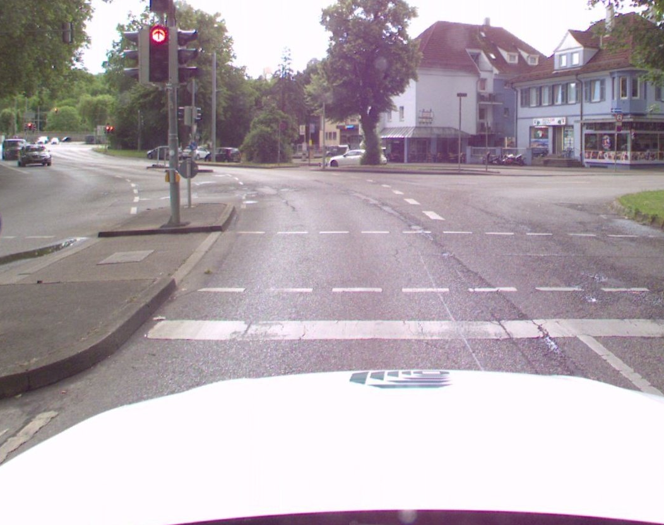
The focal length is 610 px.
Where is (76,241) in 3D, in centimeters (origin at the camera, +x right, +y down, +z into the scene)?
(-419, -41, 1077)

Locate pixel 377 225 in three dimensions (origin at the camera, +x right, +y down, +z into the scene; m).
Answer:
(0.86, -0.68, 11.14)

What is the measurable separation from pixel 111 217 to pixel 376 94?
86.5 feet

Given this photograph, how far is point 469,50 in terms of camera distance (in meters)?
57.8

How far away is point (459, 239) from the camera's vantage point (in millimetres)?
9470

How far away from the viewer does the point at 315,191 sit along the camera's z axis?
1942 centimetres

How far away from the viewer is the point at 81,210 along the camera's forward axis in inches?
599

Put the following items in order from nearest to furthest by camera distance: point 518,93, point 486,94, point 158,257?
1. point 158,257
2. point 518,93
3. point 486,94

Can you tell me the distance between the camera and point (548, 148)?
160 feet

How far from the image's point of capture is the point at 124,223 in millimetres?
11729

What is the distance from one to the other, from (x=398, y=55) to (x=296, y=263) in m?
27.0

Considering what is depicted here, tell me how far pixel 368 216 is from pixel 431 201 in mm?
3803

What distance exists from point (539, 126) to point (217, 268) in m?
47.3

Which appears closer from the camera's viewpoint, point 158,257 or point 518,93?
point 158,257

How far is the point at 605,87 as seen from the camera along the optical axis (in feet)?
137

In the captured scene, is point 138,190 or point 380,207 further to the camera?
point 138,190

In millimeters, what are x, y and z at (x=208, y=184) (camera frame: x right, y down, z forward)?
(-4600, -2983, 23681)

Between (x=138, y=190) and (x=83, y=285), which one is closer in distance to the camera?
(x=83, y=285)

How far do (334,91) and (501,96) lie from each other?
27647 mm

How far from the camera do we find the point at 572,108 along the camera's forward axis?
45.4 m

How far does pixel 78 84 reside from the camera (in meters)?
53.8

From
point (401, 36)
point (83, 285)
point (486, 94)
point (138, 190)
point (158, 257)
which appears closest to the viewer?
point (83, 285)

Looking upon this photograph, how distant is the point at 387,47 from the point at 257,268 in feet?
94.9
